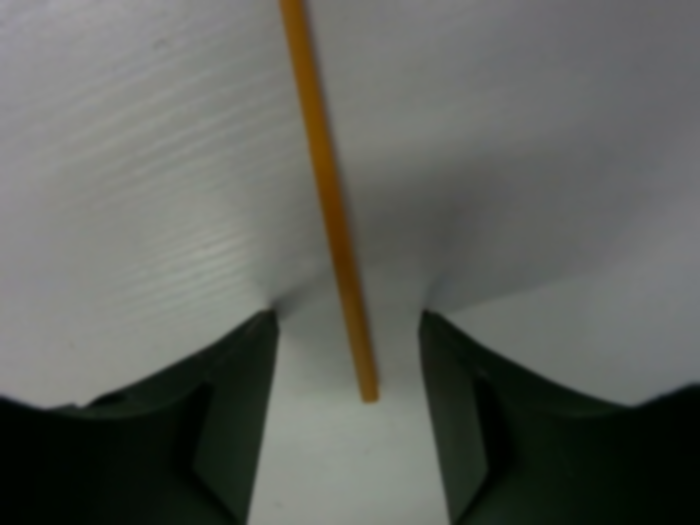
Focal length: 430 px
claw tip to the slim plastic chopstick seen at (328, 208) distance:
4.3 cm
